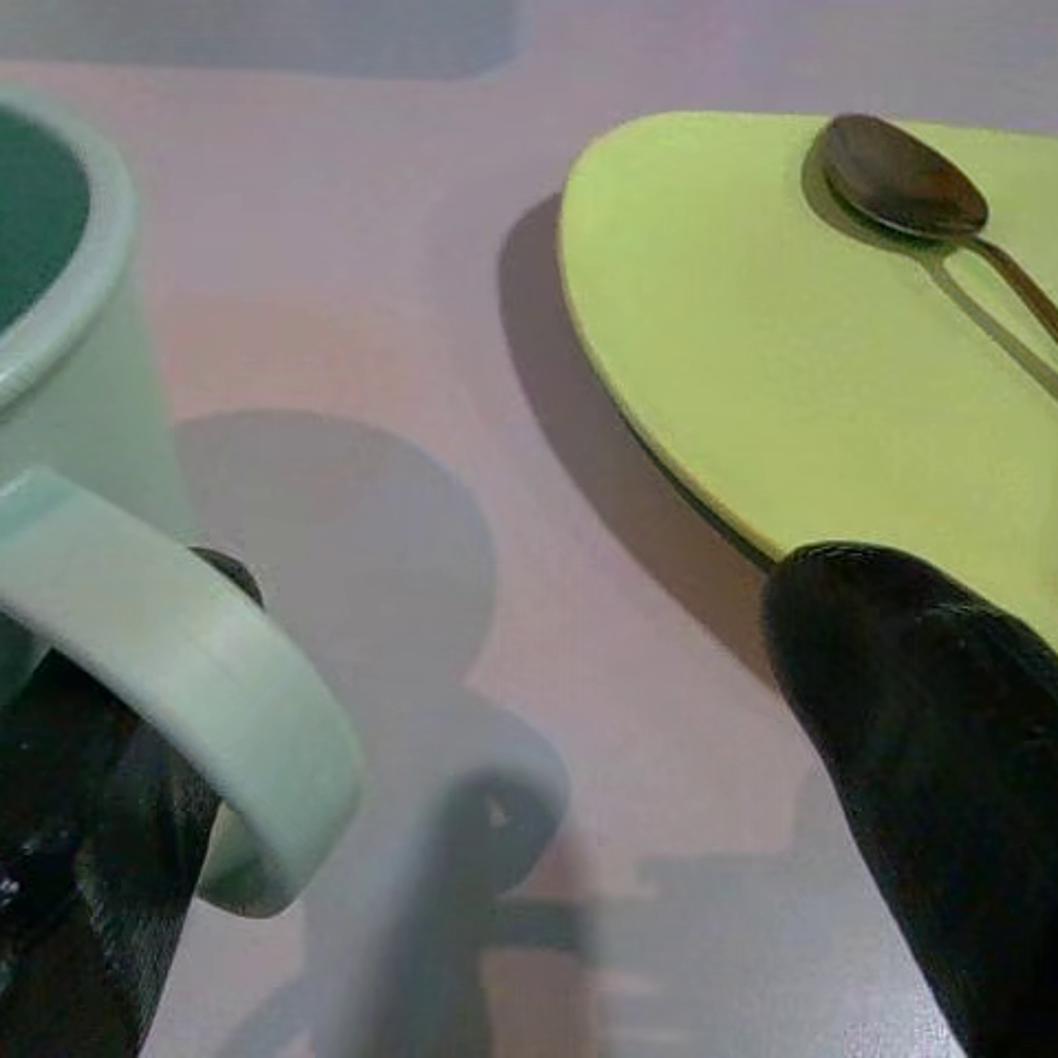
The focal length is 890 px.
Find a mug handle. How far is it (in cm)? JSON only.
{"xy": [67, 563], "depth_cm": 7.1}
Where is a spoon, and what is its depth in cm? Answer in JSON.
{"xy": [880, 166], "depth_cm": 25.4}
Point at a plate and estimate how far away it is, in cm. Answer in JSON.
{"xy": [840, 380], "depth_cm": 20.3}
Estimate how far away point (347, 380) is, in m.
0.20
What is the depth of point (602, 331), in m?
0.19
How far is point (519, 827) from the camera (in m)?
0.13
